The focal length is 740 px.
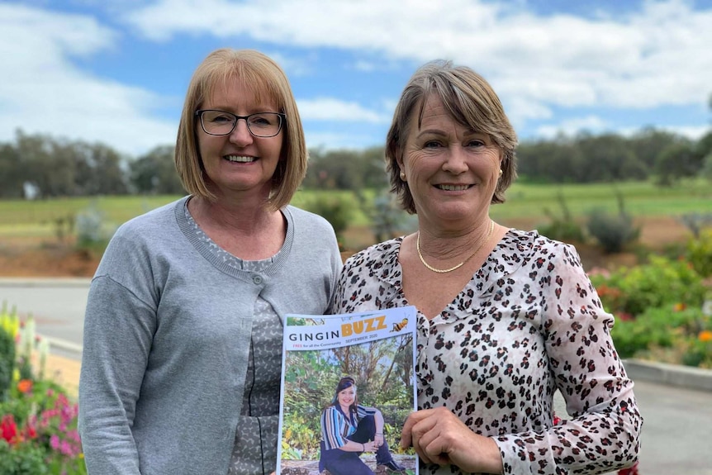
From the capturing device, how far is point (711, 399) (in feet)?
27.1

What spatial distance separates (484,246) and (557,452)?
0.61 m

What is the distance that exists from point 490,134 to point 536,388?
2.30 feet

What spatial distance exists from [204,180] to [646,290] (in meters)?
11.3

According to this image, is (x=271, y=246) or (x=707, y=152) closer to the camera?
(x=271, y=246)

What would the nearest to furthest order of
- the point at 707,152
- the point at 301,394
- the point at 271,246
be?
the point at 301,394 < the point at 271,246 < the point at 707,152

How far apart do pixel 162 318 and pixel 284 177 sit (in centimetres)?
59

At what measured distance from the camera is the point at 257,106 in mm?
2213

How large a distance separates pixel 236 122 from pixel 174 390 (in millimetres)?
812

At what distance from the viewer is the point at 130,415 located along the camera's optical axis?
2.19 metres

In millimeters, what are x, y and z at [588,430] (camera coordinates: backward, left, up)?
(-1894, -594, -494)

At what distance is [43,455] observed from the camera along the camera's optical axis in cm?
518

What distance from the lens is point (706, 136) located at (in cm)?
3167

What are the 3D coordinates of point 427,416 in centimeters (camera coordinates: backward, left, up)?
(-191, -18, -46)

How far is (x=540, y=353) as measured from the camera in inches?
77.8

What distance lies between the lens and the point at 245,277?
2.27 metres

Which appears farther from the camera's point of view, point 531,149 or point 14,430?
point 531,149

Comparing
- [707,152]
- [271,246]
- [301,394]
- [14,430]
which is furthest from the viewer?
[707,152]

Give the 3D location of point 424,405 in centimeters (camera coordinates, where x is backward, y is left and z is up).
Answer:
(-202, -19, -46)

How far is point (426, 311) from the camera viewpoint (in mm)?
2105

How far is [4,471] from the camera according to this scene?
4.78m

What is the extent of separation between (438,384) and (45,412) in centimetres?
486

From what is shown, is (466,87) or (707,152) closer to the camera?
(466,87)
